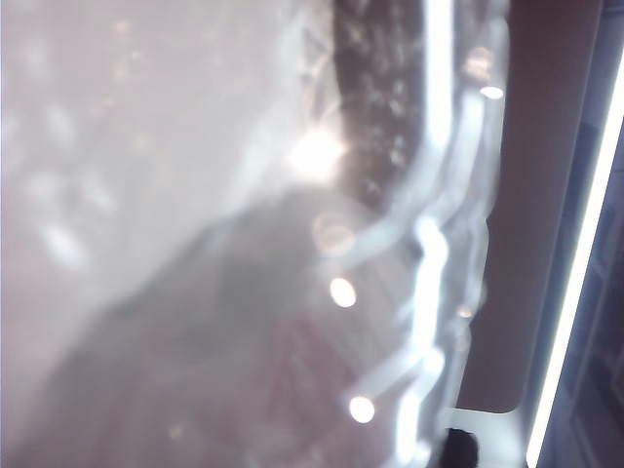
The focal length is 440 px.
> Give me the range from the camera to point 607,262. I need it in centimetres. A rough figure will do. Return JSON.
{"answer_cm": 299}
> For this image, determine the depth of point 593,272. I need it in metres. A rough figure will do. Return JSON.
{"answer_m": 3.03}
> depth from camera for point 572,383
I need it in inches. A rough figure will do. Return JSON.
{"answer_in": 119}
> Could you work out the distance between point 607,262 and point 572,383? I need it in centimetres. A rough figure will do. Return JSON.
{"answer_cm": 85}
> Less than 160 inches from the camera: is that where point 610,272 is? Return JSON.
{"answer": true}
